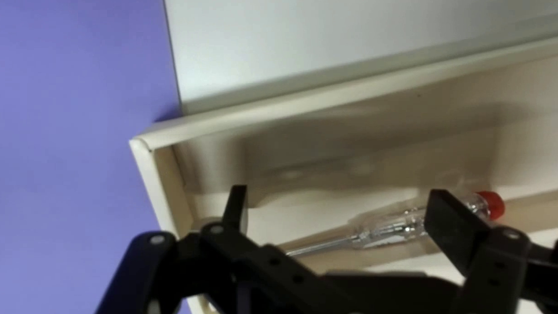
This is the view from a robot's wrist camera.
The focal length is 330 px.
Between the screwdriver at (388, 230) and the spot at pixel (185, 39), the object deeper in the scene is the screwdriver at (388, 230).
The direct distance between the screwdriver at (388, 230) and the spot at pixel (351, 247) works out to 2 cm.
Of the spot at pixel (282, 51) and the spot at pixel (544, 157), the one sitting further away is the spot at pixel (544, 157).
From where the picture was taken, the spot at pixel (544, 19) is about 15 cm away.
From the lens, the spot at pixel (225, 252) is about 10 cm away.
